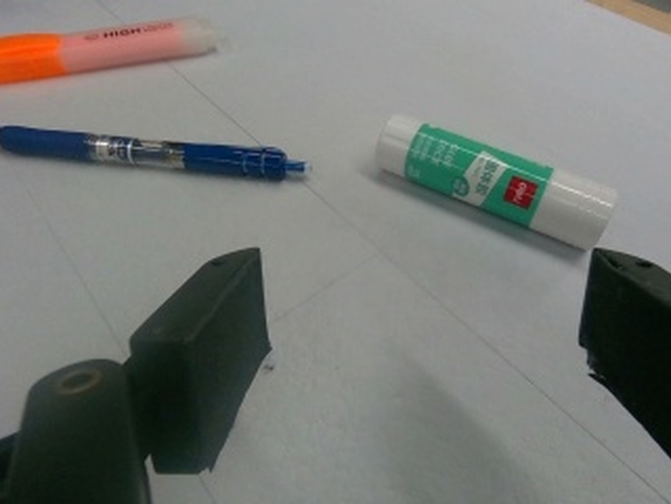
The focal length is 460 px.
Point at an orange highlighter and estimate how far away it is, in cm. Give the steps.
Location: (87, 49)
Endpoints: (90, 30), (95, 69)
Apparent size = sqrt((95 - 90)**2 + (69 - 30)**2) = 39 px
Actual size ~ 2.2 cm
Depth = focal length * actual size / apparent size = 460 * 2.2 / 39 = 25.9 cm
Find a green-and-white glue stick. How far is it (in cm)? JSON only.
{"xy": [495, 181], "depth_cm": 17.9}
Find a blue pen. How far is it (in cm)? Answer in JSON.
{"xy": [139, 152], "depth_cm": 19.6}
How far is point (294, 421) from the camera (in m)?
0.135
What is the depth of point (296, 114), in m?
0.235
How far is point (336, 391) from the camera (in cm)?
14.2
